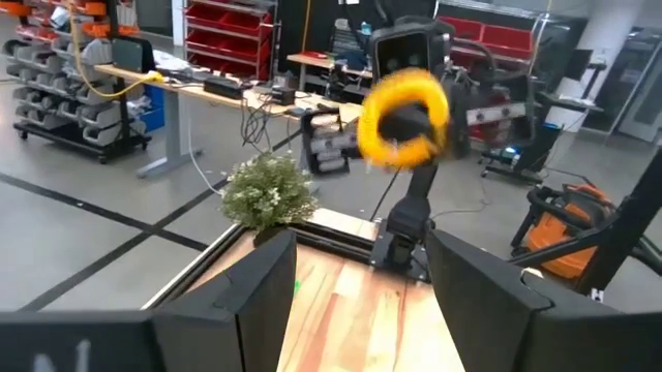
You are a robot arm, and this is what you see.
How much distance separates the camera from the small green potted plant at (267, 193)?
The small green potted plant at (267, 193) appears at a camera distance of 64.4 centimetres.
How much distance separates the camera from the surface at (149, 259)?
The surface at (149, 259) appears at a camera distance of 185.0 centimetres.
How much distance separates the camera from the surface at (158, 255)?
The surface at (158, 255) appears at a camera distance of 189.5 centimetres.
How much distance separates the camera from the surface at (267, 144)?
The surface at (267, 144) appears at a camera distance of 344.7 centimetres.
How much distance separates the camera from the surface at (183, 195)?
The surface at (183, 195) appears at a camera distance of 249.6 centimetres.
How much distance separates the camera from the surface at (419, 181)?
The surface at (419, 181) appears at a camera distance of 69.2 centimetres.
